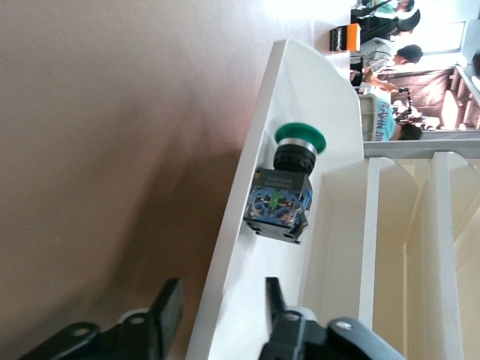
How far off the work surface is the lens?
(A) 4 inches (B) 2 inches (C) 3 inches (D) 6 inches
(D)
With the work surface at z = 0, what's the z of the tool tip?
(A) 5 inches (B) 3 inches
(B)
